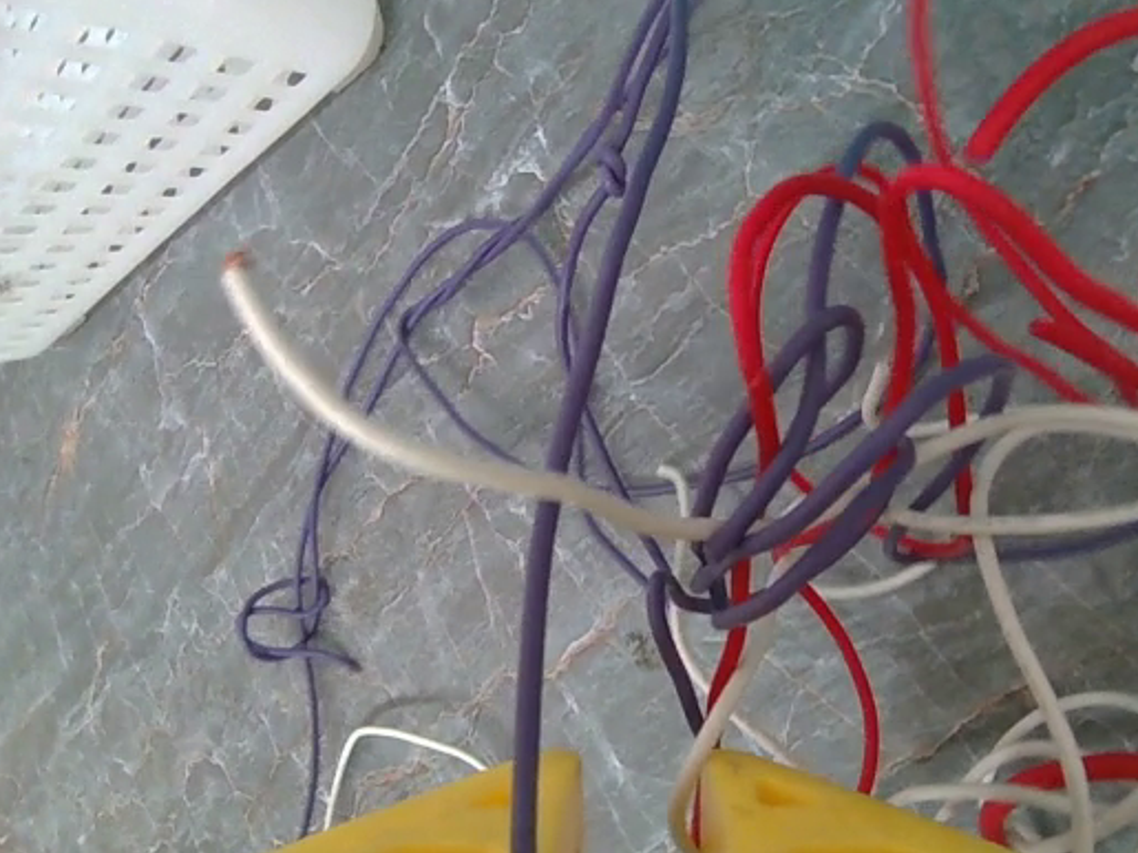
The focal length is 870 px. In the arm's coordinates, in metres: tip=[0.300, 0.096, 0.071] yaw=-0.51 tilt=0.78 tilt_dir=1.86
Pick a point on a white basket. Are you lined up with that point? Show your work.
White basket: pixel (102, 98)
Spot straight below the gripper: (847, 698)
Gap right in the picture ≈ -0.130 m
Gap up in the picture ≈ 0.113 m
Picture right, in the arm's axes = (cos(yaw), sin(yaw)) = (cos(-0.51), sin(-0.51)) = (0.873, -0.488)
Picture up, in the arm's axes = (-sin(yaw), cos(yaw)) = (0.488, 0.873)
Move = gap right × picture right + gap up × picture up = -0.130 × (0.873, -0.488) + 0.113 × (0.488, 0.873) = (-0.058, 0.162) m
Goal = tip + move = (0.300, 0.096) + (-0.058, 0.162) = (0.242, 0.258) m
Distance to move = √((-0.058)² + 0.162²) = 0.172 m
Lined up (within 0.02 m)? 0.172 ≥ 0.02, so no
